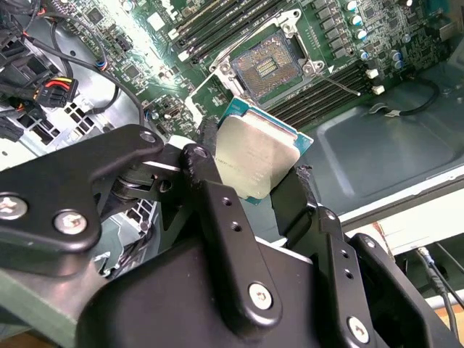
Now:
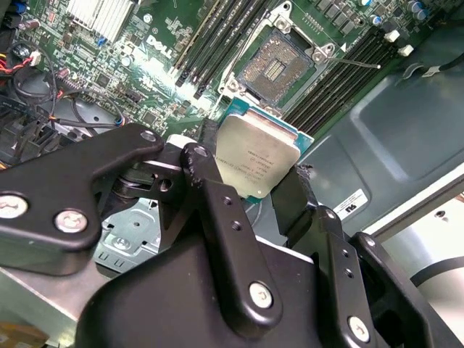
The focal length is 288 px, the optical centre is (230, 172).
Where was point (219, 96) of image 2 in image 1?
[209, 74]
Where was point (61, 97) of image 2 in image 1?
[42, 16]
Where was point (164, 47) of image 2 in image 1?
[171, 7]
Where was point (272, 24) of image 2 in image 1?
[279, 25]
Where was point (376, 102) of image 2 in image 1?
[342, 126]
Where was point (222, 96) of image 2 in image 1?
[213, 75]
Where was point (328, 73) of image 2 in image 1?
[311, 87]
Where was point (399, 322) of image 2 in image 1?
on the gripper
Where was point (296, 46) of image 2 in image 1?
[292, 52]
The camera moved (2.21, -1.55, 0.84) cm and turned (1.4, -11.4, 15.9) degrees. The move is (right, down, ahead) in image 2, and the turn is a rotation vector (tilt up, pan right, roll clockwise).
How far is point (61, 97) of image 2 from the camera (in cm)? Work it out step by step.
In image 1: (42, 16)
Lens distortion: small
With the camera's turn undone = (42, 16) rotated by (-1.4, 11.4, -15.9) degrees = (87, 84)
Disparity in x = 87 - 61 = 26 px
Pixels from centre = 87 - 230 = -143 px
Depth = (focal length * move right - pixels from centre * move ahead) / disparity = (288 * 2.21 - (-143) * 0.84) / 26 = (636.48 - (-120.12)) / 26 = 756.6 / 26 = 29.1 cm
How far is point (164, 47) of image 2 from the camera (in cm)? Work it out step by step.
In image 1: (171, 7)
Lens distortion: small
With the camera's turn undone = (171, 7) rotated by (-1.4, 11.4, -15.9) degrees = (189, 35)
Disparity in x = 189 - 164 = 25 px
Pixels from centre = 189 - 230 = -41 px
Depth = (focal length * move right - pixels from centre * move ahead) / disparity = (288 * 2.21 - (-41) * 0.84) / 25 = (636.48 - (-34.44)) / 25 = 670.92 / 25 = 26.8 cm
